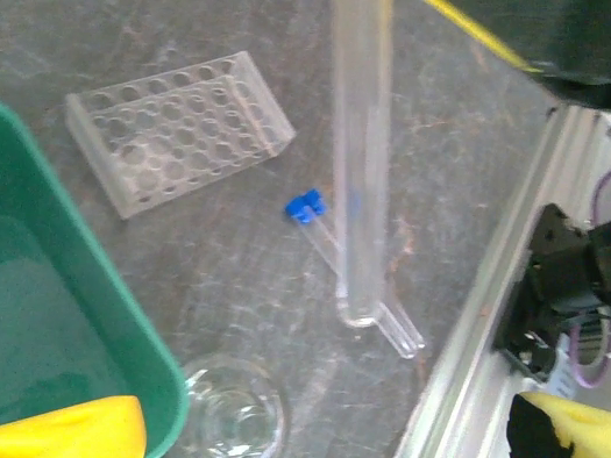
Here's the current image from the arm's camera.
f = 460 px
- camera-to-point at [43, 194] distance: 19.5 cm
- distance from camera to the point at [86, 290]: 23.9 cm
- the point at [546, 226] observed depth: 49.6 cm
